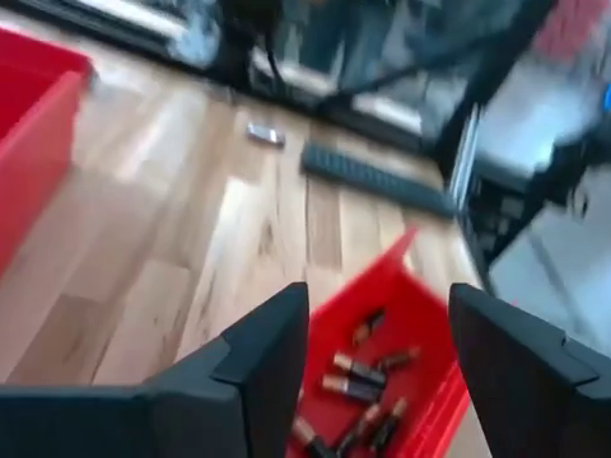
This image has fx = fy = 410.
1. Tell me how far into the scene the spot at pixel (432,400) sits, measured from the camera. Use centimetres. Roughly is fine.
30cm
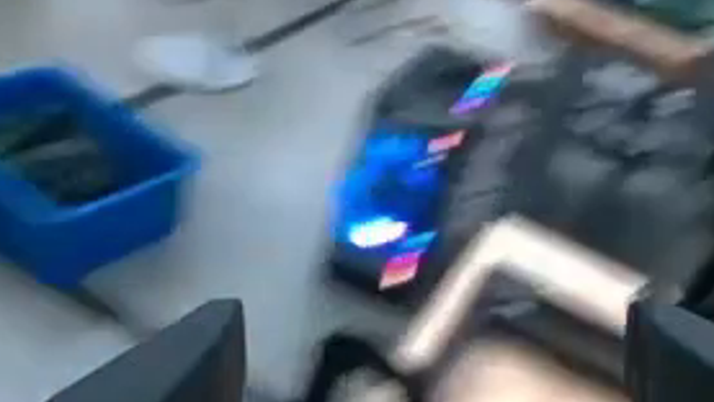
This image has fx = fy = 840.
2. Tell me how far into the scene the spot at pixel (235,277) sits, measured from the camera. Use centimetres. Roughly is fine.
203cm
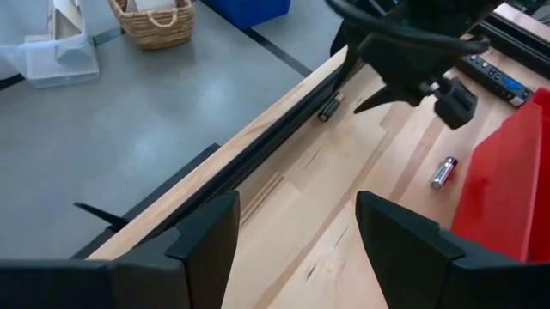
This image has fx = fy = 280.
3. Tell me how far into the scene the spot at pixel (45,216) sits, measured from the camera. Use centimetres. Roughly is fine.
102cm
